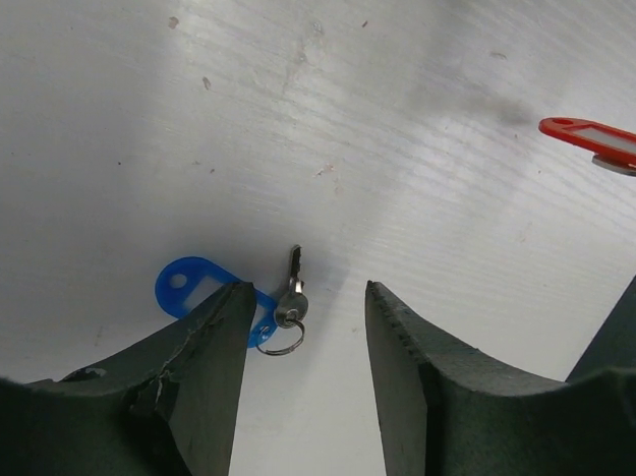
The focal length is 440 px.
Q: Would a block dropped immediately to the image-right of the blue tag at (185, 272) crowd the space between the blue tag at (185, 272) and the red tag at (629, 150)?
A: yes
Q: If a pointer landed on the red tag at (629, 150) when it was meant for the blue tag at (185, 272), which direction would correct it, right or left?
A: left
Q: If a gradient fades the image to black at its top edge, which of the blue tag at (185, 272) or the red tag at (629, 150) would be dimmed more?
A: the red tag
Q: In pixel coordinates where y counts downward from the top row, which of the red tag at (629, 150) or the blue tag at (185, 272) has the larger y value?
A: the blue tag
